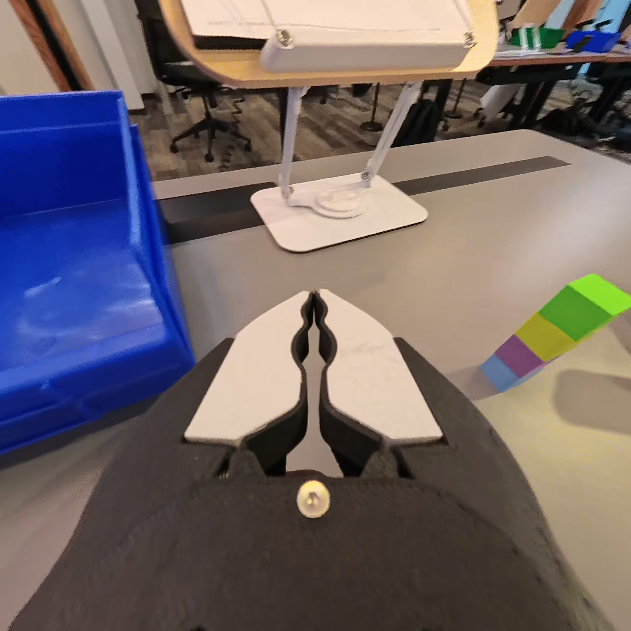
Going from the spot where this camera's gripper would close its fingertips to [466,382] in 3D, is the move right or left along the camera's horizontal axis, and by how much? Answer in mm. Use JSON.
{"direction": "right", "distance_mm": 125}

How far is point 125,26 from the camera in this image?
2671 millimetres

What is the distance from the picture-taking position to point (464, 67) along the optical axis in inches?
11.06

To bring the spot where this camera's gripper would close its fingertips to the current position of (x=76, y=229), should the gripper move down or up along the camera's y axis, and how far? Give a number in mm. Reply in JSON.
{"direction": "up", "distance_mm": 84}

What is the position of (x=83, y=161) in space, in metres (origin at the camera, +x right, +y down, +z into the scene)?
(-0.254, -0.170, 0.291)

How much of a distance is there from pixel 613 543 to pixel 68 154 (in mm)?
550

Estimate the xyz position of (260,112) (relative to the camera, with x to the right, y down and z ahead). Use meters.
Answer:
(-0.645, -2.388, 3.120)

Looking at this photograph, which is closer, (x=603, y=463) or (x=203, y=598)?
(x=203, y=598)

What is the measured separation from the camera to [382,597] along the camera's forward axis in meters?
0.039

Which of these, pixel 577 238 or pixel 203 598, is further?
pixel 577 238

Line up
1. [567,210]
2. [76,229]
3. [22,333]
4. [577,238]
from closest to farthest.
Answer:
[22,333], [76,229], [577,238], [567,210]

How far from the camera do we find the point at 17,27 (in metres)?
2.295

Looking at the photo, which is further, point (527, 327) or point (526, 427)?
point (526, 427)

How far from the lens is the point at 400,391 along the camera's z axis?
7.5cm

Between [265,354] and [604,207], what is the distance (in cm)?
60.7

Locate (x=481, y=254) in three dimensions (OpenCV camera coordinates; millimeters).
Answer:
(208, -76, 332)

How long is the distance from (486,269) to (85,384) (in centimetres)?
37.9

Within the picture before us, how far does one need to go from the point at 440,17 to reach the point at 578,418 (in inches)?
15.21

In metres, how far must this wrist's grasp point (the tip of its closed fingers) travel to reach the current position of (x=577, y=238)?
0.428

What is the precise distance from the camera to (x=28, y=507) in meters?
0.159

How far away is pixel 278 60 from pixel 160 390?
266 millimetres

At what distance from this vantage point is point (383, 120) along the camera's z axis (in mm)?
3089

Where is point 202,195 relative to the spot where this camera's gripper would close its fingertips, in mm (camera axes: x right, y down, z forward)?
(-171, -172, 259)

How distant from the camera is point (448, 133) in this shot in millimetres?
2885

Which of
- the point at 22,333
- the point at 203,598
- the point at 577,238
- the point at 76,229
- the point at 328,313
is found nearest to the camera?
the point at 203,598

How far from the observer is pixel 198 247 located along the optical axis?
322 millimetres

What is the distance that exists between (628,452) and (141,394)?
13.43 inches
